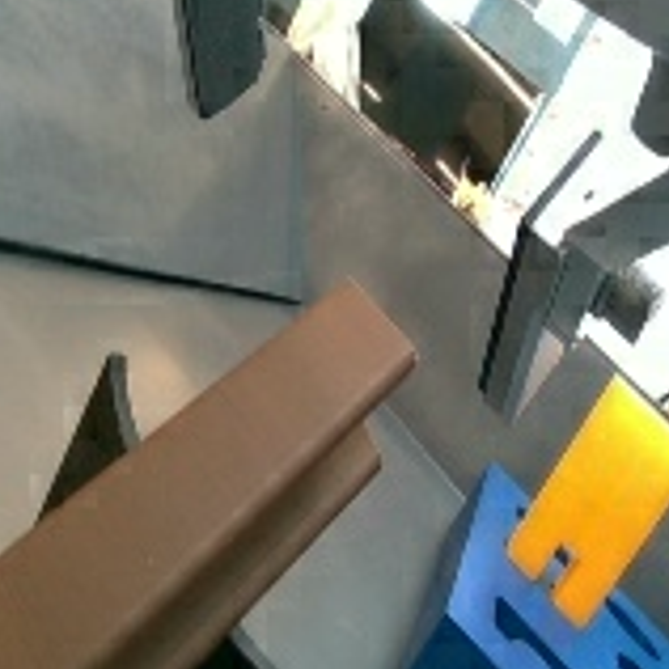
### Which is nearer to the camera, would you say: the spot at pixel (107, 78) or the spot at pixel (95, 633)?
The spot at pixel (95, 633).

### Is the spot at pixel (607, 624) or is the spot at pixel (497, 586) the farther one from the camera?
The spot at pixel (607, 624).

### I'd like the distance from the camera to the spot at pixel (44, 641). I need it in cm. No need to be exact.
About 13 centimeters.

### need distance the spot at pixel (44, 641) to the spot at pixel (323, 573)
I need it in cm. No need to be exact.
About 24 centimeters.

### How far does the spot at pixel (607, 624) sit from the spot at pixel (107, 78) (cm)? No need to be exact.
About 43 centimeters.

### Where along the depth axis is the spot at pixel (323, 573), counting from the camera (cm)? No need to be exact.
About 35 centimeters.

